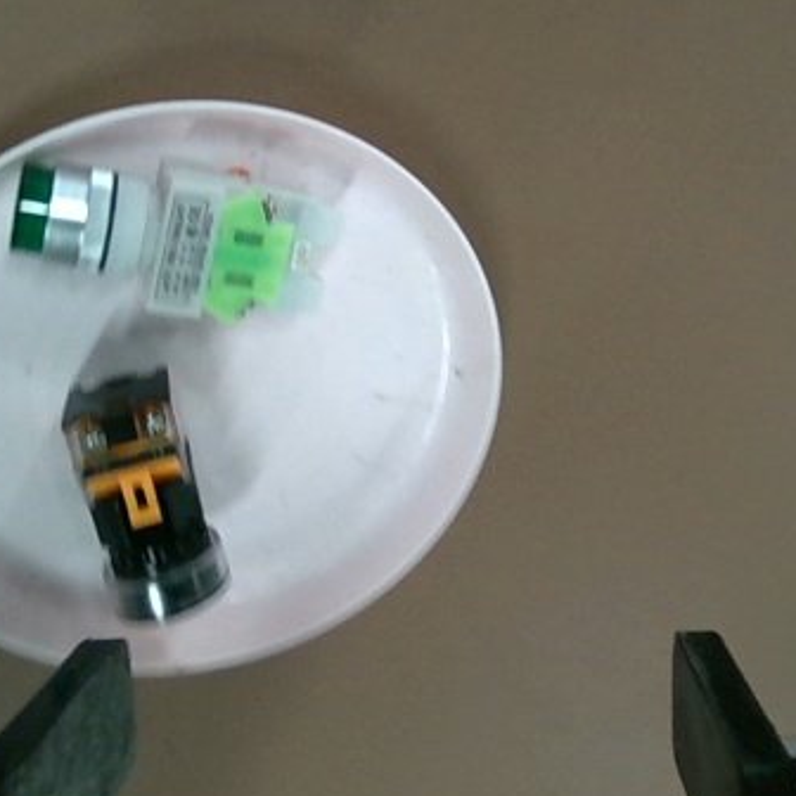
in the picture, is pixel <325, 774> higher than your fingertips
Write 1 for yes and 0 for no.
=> 0.
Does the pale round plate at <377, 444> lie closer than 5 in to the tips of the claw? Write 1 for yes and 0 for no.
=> 0
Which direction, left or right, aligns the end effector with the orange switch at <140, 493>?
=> Confirmed: left.
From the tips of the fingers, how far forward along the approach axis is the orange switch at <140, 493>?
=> Estimated 8.8 cm.
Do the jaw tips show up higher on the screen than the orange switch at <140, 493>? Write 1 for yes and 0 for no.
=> 0.
